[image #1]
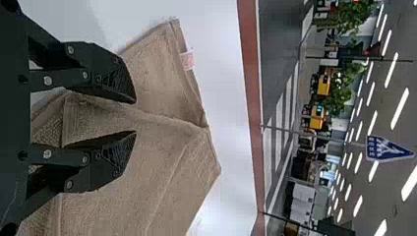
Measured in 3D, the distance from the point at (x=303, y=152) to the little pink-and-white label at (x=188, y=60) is 866 centimetres.
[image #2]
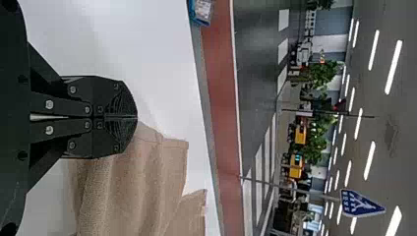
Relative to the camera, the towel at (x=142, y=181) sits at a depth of 35 centimetres.
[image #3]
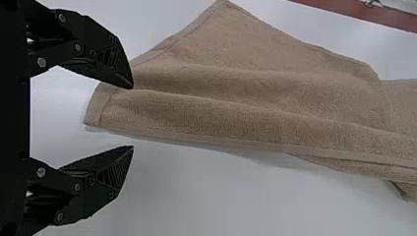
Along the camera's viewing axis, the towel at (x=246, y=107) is 25 centimetres out.
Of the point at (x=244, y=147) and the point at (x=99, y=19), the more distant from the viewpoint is the point at (x=99, y=19).
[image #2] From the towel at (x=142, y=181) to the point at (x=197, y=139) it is 19 centimetres.
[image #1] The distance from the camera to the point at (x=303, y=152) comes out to 804 centimetres.
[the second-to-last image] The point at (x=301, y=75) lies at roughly 839 centimetres from the camera.
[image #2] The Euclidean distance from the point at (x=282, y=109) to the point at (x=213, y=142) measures 492 centimetres.
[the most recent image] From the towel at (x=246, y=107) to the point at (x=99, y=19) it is 23 centimetres.
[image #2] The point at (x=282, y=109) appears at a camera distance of 694 centimetres.
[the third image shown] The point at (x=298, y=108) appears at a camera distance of 29 centimetres.
